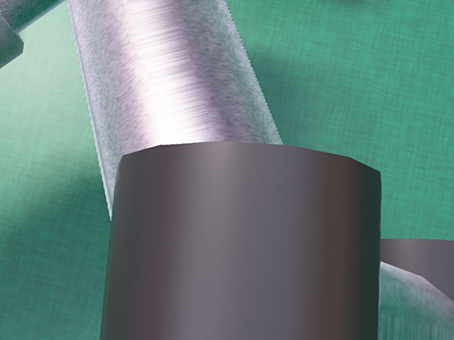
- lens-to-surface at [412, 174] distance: 47.7 centimeters.
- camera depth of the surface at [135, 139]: 22.1 centimeters.
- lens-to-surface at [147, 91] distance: 22.7 centimeters.
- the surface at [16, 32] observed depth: 34.0 centimeters.
